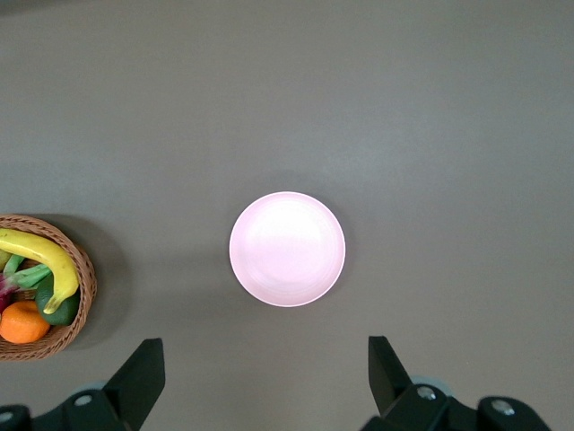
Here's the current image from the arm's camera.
Locate the banana with one point. If it isn't there, say absent.
Answer:
(45, 259)
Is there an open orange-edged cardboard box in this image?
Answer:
no
What's the distance between the point at (167, 109) and the point at (518, 263)? A rough figure will do.
Answer:
67 cm
Find the pink plate. Give the pixel, then the depth in centimetres. If it isn't there, say absent.
Answer:
(287, 249), 61 cm
